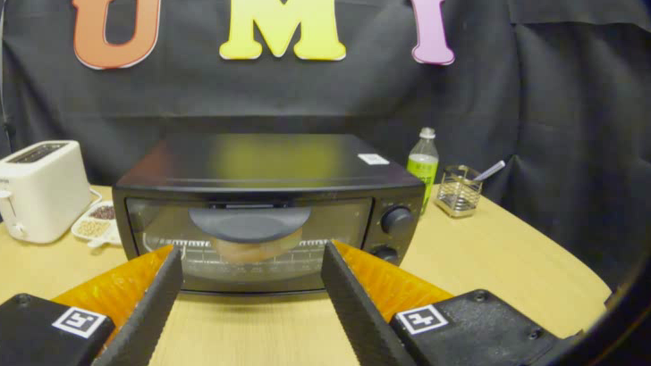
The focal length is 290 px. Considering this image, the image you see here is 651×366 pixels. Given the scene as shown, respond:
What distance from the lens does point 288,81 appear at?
771mm

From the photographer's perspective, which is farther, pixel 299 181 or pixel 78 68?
pixel 78 68

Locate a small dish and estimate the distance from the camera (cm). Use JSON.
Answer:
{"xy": [100, 222], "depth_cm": 41.6}

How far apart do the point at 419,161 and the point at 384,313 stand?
52.9 centimetres

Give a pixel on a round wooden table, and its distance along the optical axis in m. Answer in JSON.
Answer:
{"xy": [245, 346], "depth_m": 0.278}

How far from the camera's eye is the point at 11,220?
27.5 cm

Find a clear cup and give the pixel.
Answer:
(460,192)

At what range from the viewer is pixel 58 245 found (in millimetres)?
337

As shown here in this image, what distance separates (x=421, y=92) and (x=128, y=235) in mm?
911

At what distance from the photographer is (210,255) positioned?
10.97 inches

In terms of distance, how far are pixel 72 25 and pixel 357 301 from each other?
1.044 m

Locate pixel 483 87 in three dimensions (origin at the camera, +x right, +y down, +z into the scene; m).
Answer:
(0.625, -0.373, 0.942)

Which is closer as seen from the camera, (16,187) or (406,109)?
(16,187)

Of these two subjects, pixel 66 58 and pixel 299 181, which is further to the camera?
pixel 66 58

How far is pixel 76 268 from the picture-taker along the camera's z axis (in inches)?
12.23

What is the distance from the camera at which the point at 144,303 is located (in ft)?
0.287

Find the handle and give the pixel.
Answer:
(249, 222)

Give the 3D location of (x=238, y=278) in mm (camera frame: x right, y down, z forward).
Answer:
(-89, 123, 299)

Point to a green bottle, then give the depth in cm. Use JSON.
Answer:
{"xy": [423, 163], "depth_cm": 58.5}

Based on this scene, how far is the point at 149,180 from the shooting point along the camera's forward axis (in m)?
0.251

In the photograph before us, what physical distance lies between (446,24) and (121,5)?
1.091 m

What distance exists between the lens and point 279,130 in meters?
0.808

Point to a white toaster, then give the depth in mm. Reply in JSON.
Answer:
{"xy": [39, 192], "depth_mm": 309}
